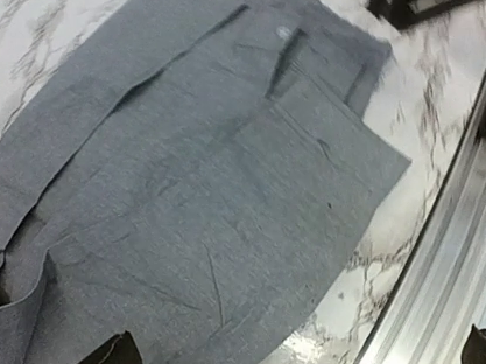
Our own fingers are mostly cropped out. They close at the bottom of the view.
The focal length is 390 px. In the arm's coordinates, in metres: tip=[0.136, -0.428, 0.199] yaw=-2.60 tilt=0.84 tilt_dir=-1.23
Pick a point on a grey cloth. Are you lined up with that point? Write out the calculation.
Grey cloth: pixel (190, 182)
Going straight down, the gripper lands at: (248, 329)
Gap right in the picture ≈ -0.045 m
Gap up in the picture ≈ 0.107 m
Picture right, in the arm's axes = (cos(yaw), sin(yaw)) = (cos(-2.60), sin(-2.60)) = (-0.857, -0.516)
Picture up, in the arm's axes = (-sin(yaw), cos(yaw)) = (0.516, -0.857)
Move = gap right * picture right + gap up * picture up = -0.045 * (-0.857, -0.516) + 0.107 * (0.516, -0.857) = (0.094, -0.068) m
Goal = tip + move = (0.136, -0.428) + (0.094, -0.068) = (0.230, -0.496) m
Length of the move = sqrt(0.094^2 + (-0.068)^2) = 0.116 m
Lined up (within 0.02 m)? 0.116 >= 0.02, so no
